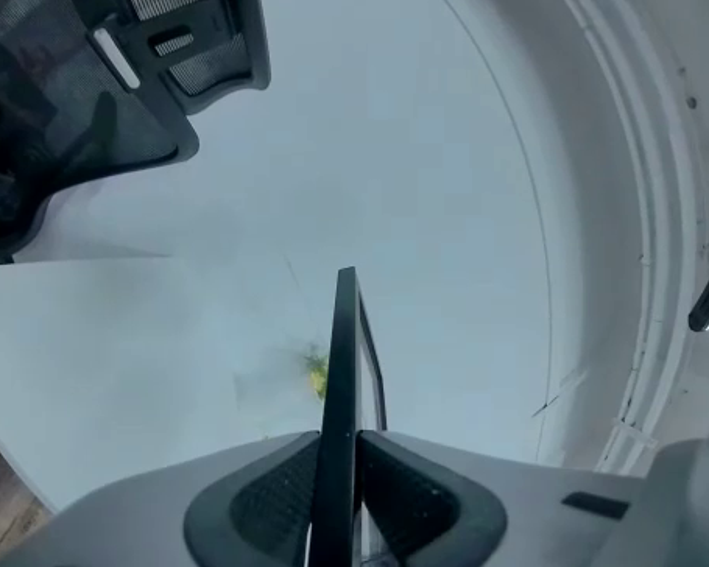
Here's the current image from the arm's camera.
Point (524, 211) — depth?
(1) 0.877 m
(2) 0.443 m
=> 1
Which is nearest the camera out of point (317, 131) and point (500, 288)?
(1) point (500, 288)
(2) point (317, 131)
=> 2
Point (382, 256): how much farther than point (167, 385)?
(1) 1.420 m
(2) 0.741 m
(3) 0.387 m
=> 3
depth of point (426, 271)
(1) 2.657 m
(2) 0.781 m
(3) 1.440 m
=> 2
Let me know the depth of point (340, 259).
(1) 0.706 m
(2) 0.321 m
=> 1
